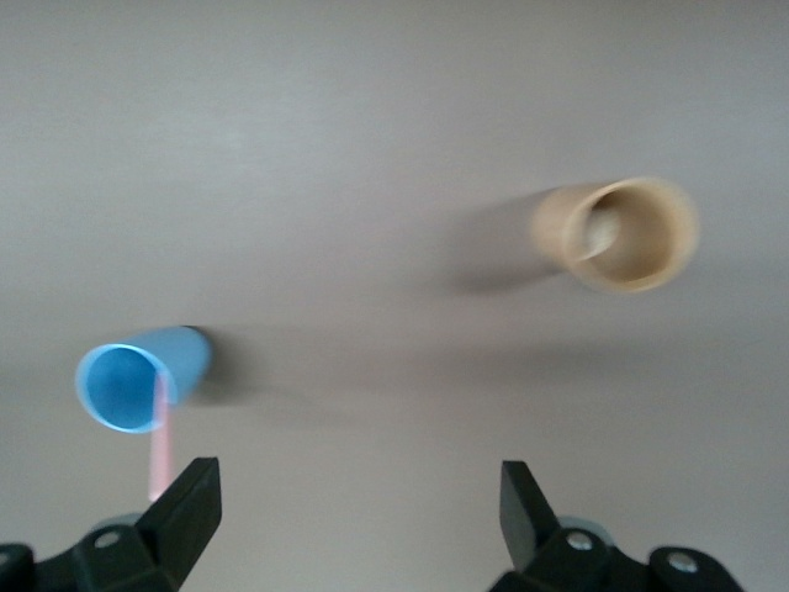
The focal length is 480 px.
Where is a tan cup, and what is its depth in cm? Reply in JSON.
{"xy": [623, 234], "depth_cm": 42.4}
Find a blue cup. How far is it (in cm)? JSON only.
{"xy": [116, 373], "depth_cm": 43.6}
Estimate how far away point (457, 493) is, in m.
0.52
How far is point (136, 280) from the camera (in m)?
0.48
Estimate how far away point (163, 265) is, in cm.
47.7
